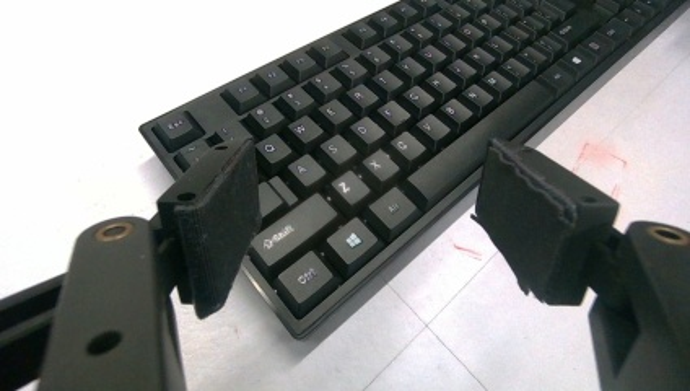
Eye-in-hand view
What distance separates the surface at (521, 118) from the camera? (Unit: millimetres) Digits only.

190

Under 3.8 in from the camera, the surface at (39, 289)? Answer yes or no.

yes

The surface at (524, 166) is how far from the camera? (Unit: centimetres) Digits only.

8.9

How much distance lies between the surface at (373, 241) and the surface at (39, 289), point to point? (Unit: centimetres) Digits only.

10.4

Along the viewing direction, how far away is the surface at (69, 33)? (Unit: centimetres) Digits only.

22.9

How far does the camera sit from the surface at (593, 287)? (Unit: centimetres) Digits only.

7.6

